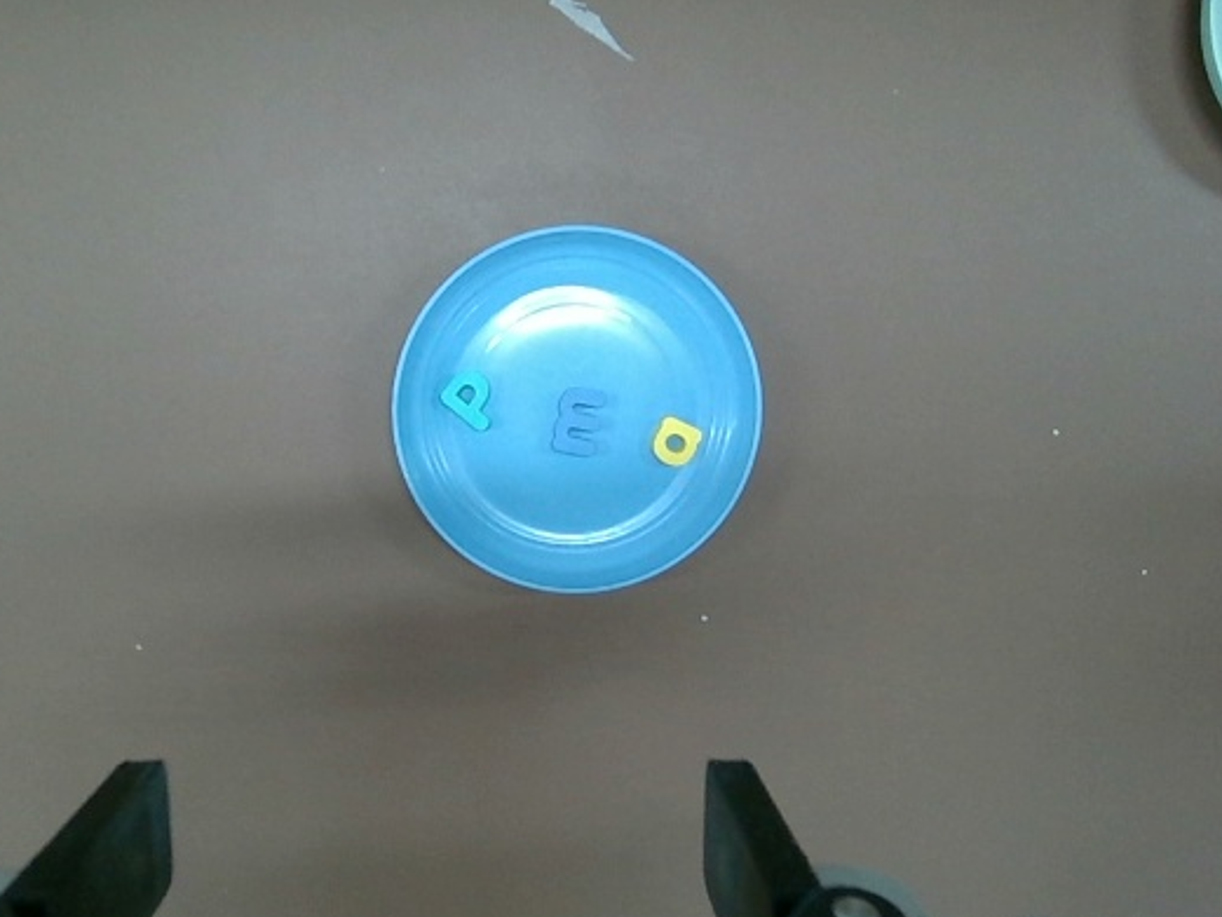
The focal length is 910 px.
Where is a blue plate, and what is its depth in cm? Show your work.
Location: (575, 402)
Edge pixels: (395, 409), (761, 409)
Size in the image = 761 - 395 = 366 px
True size ≈ 19.7 cm
Depth = focal length × true size / size in the image = 910 × 19.7 / 366 = 49.0 cm
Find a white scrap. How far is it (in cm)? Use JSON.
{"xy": [575, 10], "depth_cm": 48.7}
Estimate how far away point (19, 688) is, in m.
0.52
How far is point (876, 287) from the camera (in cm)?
50.9
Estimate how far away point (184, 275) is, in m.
0.50
